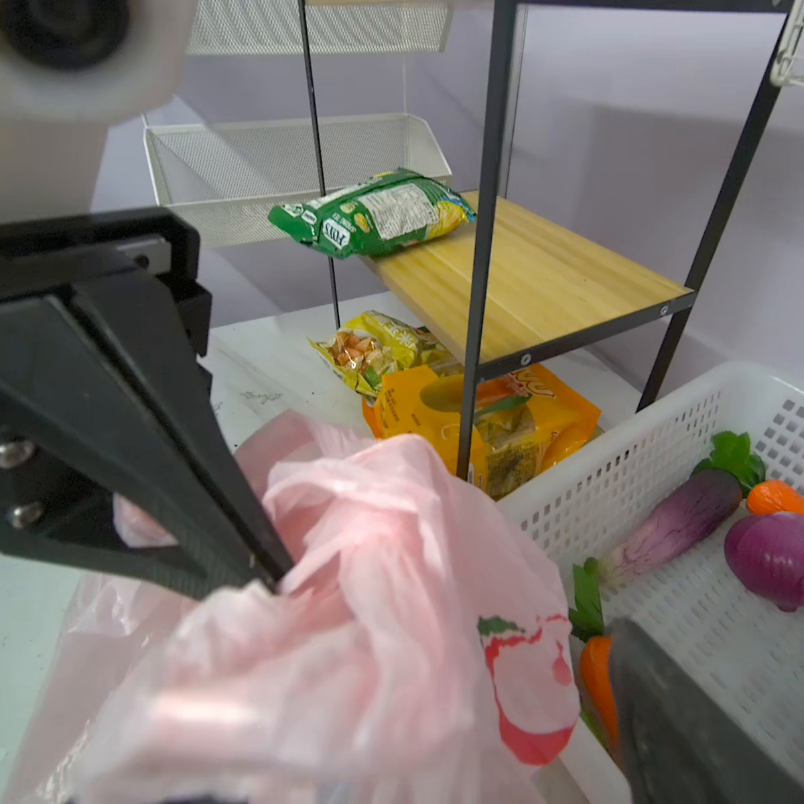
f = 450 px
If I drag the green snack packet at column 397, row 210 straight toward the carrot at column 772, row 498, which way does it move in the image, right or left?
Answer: right
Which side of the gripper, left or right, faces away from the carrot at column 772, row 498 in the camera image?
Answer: left
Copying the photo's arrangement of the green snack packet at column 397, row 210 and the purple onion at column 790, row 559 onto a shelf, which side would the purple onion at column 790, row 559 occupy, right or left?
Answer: right
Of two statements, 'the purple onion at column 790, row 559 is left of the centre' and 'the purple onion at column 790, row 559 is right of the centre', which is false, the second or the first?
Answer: the first
